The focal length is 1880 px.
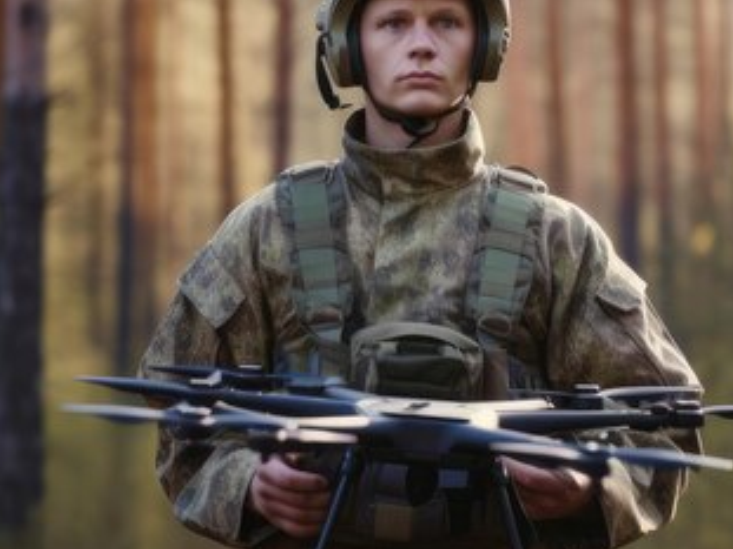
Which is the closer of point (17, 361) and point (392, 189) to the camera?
point (392, 189)

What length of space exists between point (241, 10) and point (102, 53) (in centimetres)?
671

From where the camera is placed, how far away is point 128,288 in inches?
962

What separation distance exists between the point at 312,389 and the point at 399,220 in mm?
498

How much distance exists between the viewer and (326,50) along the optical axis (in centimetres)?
424

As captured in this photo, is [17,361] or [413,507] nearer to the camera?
[413,507]

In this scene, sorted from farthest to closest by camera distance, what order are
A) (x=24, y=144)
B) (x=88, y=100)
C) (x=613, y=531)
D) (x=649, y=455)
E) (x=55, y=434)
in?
(x=88, y=100), (x=55, y=434), (x=24, y=144), (x=613, y=531), (x=649, y=455)

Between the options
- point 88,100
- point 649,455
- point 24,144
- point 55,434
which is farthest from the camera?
point 88,100

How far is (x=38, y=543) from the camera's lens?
13.5m

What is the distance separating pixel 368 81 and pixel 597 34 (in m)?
45.7

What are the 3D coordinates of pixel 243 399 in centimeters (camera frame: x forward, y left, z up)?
(365, 24, -24)

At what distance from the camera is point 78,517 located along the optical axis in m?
15.6

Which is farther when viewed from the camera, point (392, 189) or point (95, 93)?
point (95, 93)

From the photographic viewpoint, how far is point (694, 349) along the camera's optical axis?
682 inches

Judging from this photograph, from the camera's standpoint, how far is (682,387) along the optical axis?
3950 mm

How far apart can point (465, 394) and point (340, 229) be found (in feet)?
1.62

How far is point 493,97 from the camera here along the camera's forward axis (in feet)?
157

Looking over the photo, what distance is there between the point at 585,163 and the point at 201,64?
55.0 ft

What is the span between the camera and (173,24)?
33.5 m

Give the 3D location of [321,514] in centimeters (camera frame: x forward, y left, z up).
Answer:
(362, 9, -46)

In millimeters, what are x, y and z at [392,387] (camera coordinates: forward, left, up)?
(3764, -52, -226)

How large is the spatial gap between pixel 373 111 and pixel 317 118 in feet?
156

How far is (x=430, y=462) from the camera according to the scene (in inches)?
137
